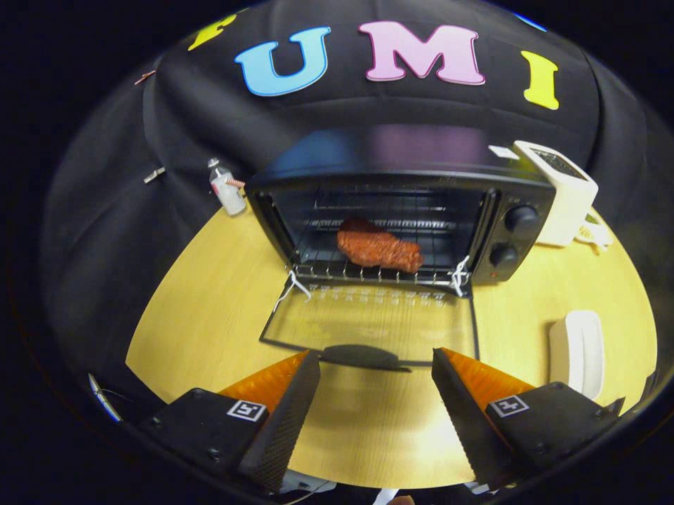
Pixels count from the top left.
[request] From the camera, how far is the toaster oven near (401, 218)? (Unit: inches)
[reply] 14.4 inches from the camera.
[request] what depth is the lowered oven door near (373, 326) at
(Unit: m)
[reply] It's about 0.287 metres away.
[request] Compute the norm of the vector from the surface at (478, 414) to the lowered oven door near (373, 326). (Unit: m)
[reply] Just about 0.236 metres.
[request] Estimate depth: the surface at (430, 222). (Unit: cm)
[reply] The surface at (430, 222) sits about 34.4 centimetres away.
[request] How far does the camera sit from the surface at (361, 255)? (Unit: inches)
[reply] About 10.4 inches.
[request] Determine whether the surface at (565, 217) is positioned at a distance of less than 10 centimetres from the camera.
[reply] No
